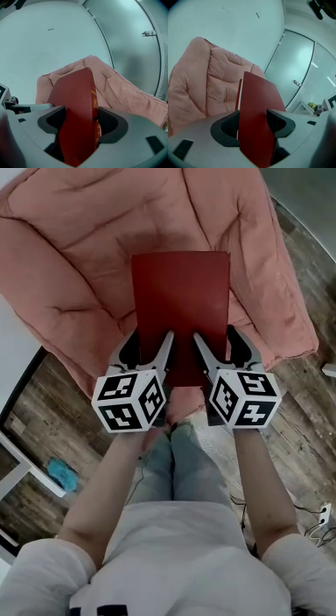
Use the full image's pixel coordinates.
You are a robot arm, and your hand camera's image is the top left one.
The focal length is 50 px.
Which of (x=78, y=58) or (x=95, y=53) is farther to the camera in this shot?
(x=95, y=53)

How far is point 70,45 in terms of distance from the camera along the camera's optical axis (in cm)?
50.1

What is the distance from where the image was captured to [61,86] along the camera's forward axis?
0.130 m

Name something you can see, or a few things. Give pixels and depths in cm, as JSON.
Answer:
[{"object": "book", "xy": [74, 98], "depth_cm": 10.0}]

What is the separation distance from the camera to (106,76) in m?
0.340

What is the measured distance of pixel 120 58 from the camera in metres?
0.732

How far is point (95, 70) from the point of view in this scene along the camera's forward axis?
39.3cm

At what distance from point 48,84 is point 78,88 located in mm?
398

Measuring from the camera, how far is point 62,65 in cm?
49.6

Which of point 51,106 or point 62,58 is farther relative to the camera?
point 62,58

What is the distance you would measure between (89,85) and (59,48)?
0.605 meters

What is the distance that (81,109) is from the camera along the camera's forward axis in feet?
0.275

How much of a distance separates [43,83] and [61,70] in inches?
7.93

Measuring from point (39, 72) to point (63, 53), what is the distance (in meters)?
0.323

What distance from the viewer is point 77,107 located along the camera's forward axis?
0.294 ft

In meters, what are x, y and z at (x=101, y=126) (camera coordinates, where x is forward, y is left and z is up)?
(0.070, -0.031, -0.074)

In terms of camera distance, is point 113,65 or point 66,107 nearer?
point 66,107

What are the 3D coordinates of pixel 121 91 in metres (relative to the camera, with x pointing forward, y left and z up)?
(0.232, -0.201, -0.039)
